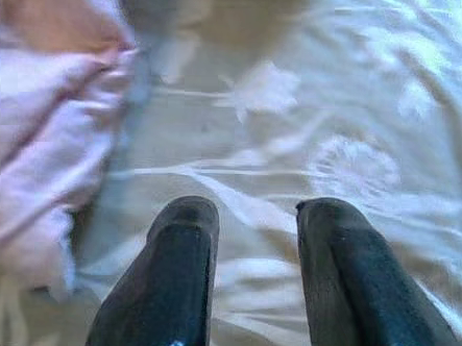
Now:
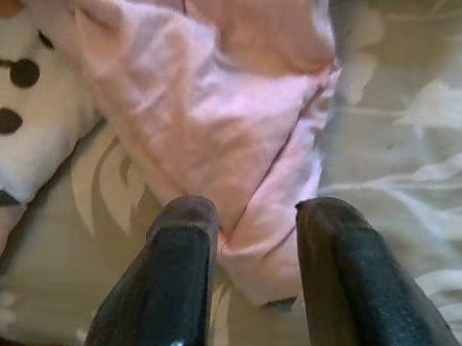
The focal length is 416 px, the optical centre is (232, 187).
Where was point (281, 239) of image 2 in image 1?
[17, 226]
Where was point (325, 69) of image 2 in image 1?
[111, 47]
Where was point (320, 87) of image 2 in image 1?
[104, 66]
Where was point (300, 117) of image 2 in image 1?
[69, 98]
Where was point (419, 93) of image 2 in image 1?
[242, 74]
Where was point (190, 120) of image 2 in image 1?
out of view
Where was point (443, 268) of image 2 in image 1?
[245, 257]
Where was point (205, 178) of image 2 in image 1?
out of view
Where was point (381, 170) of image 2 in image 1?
[189, 154]
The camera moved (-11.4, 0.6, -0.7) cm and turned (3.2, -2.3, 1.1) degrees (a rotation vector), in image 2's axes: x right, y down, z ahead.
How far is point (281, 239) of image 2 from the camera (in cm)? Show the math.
Same point in image 1: (17, 226)
Lens distortion: small
With the camera's turn undone = (17, 226) rotated by (-3.2, 2.3, -1.1) degrees = (37, 253)
Disparity in x = 37 - 281 = -244 px
Pixels from centre = 37 - 232 = -195 px
Depth = (focal length · move right - pixels from centre · move ahead) / disparity = (416 · (-11.4) - (-195) · (-0.7)) / (-244) = (-4742.4 - 136.5) / (-244) = -4878.9 / (-244) = 20.0 cm
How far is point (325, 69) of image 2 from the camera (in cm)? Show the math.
Same point in image 1: (111, 47)
Lens distortion: small
With the camera's turn undone = (111, 47) rotated by (-3.2, 2.3, -1.1) degrees = (128, 76)
Disparity in x = 128 - 325 = -197 px
Pixels from centre = 128 - 232 = -104 px
Depth = (focal length · move right - pixels from centre · move ahead) / disparity = (416 · (-11.4) - (-104) · (-0.7)) / (-197) = (-4742.4 - 72.8) / (-197) = -4815.2 / (-197) = 24.4 cm
